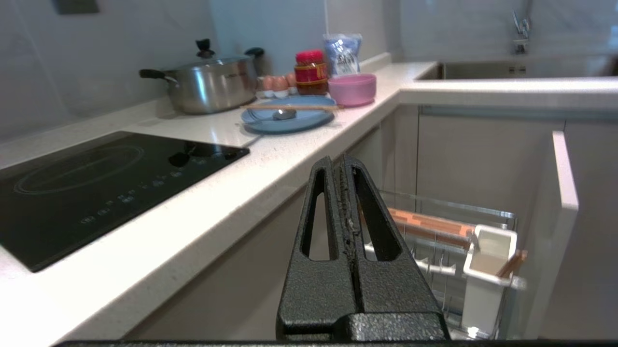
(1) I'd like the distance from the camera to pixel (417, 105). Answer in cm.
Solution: It's 83.0 cm away.
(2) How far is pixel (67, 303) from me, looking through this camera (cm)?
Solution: I'd say 25.6 cm.
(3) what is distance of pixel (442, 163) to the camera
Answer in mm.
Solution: 865 mm or so.
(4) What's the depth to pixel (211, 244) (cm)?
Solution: It's about 34.6 cm away.
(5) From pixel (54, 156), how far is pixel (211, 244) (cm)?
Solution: Around 47.1 cm, point to point.
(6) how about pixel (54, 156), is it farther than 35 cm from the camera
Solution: yes
